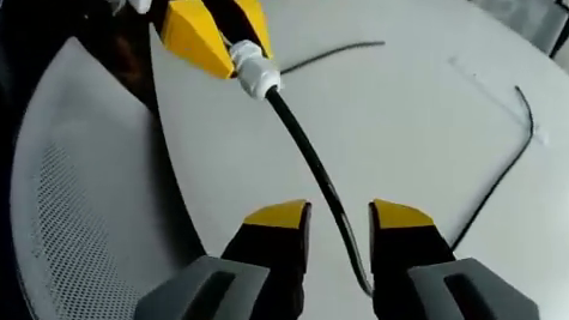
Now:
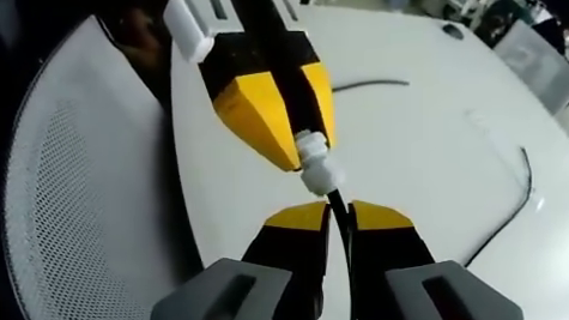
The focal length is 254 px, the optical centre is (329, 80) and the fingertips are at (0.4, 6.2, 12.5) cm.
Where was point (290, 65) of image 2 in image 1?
out of view
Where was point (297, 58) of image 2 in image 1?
out of view
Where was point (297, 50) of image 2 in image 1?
out of view
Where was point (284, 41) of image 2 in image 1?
out of view
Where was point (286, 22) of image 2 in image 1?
out of view
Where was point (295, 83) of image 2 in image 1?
[226, 9]
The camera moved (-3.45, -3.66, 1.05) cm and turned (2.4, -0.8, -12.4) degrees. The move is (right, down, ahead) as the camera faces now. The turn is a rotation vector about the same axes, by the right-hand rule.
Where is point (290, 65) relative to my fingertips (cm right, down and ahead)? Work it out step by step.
In image 1: out of view, so can't triangulate
Depth ~ 13.2 cm
Right of the camera = (x - centre x) * depth / focal length = (290 - 329) * 13.2 / 254 = -2.0 cm
Down from the camera = (y - centre y) * depth / focal length = (65 - 80) * 13.2 / 254 = -0.8 cm
Offset = (right, down, depth) - fingertips = (-2.0, -0.8, 13.2) - (0.4, 6.2, 12.5) = (-2.4, -7.0, 0.7) cm
Is that point where the fingertips would close? no
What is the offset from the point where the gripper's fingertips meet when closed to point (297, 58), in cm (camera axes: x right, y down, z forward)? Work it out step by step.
In image 1: out of view, so can't triangulate
Depth ~ 13.4 cm
Right of the camera = (x - centre x) * depth / focal length = (297 - 329) * 13.4 / 254 = -1.7 cm
Down from the camera = (y - centre y) * depth / focal length = (58 - 80) * 13.4 / 254 = -1.2 cm
Offset = (right, down, depth) - fingertips = (-1.7, -1.2, 13.4) - (0.4, 6.2, 12.5) = (-2.1, -7.4, 0.9) cm
Is that point where the fingertips would close? no
